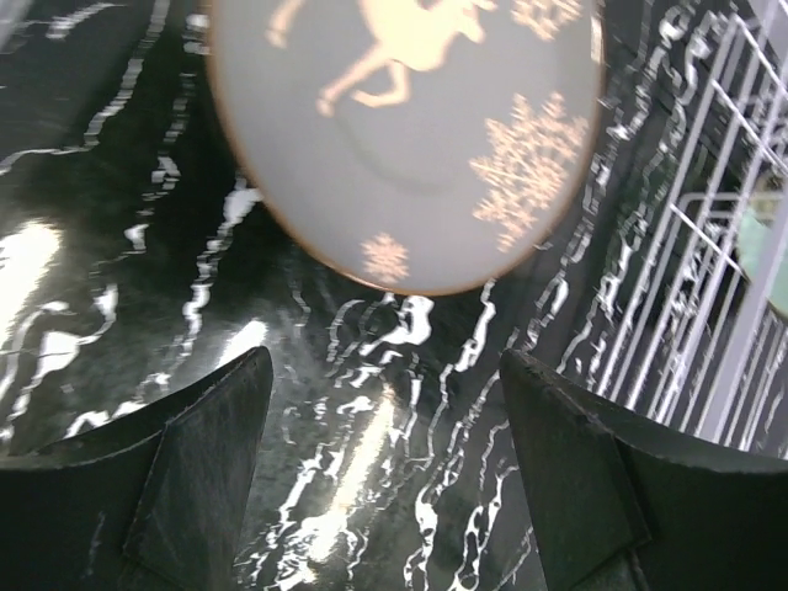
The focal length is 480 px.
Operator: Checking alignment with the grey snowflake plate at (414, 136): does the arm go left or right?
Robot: right
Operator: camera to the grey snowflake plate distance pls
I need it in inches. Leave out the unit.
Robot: 9.3
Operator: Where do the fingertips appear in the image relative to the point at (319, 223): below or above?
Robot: below
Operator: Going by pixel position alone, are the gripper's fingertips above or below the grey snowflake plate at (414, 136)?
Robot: below
